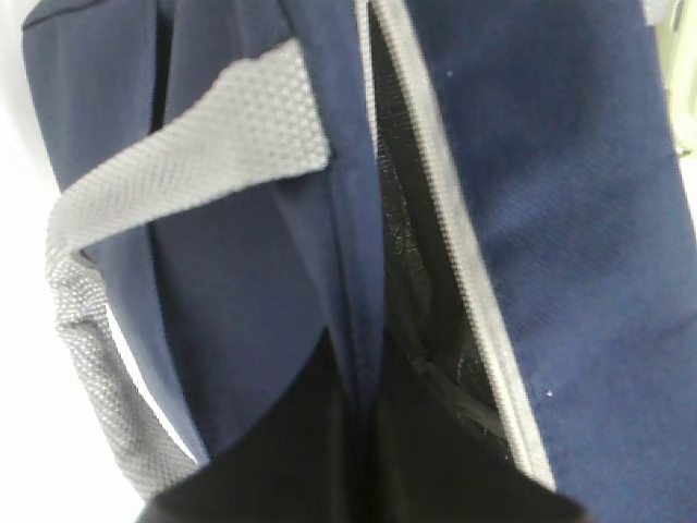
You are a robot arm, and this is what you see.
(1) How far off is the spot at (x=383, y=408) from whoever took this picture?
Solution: 84 mm
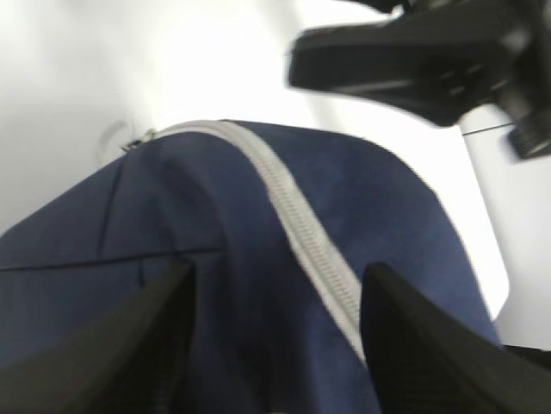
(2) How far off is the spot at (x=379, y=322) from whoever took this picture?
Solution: 104 mm
